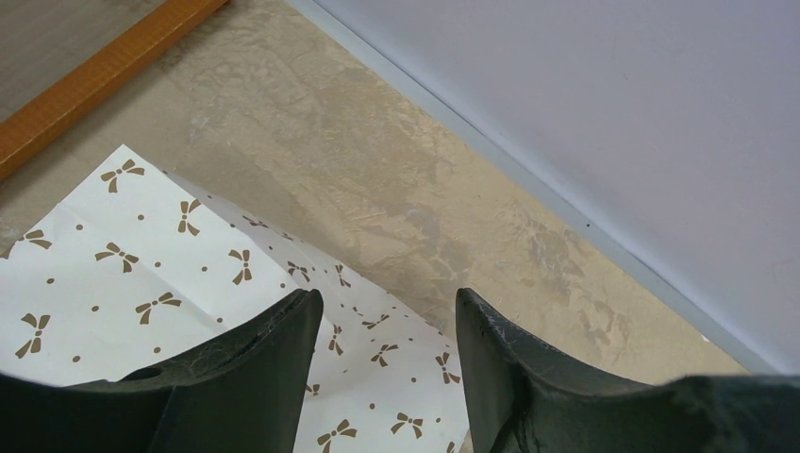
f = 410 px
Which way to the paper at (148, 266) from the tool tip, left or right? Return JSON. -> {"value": "left"}
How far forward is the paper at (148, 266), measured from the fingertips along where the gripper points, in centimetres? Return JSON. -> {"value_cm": 3.3}
